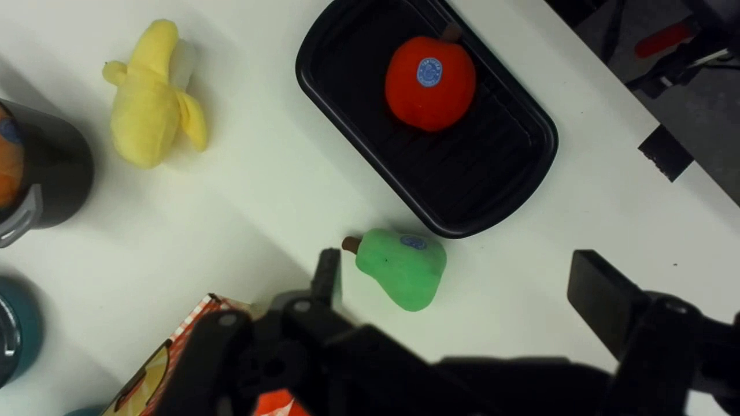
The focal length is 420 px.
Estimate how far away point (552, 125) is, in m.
0.393
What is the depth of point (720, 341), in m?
0.110
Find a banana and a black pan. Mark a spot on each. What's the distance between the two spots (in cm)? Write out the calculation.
Banana: at (147, 116), depth: about 36.1 cm
Black pan: at (492, 178), depth: about 41.9 cm
Difference in the image plane: about 31.4 cm
Depth difference = 41.9 - 36.1 = 5.8 cm
Distance = sqrt(difference in the image plane^2 + depth difference^2) = sqrt(31.4^2 + 5.8^2) = 31.9 cm
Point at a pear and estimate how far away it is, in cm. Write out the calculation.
Position in the image: (402, 268)
Edge pixels: (370, 229), (436, 291)
Span in pixels = sqrt((436 - 370)^2 + (291 - 229)^2) = 91 px
True span: about 8.1 cm
Depth = focal length * true span / span in pixels = 420 * 8.1 / 91 = 37.4 cm
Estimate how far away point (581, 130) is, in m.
0.424
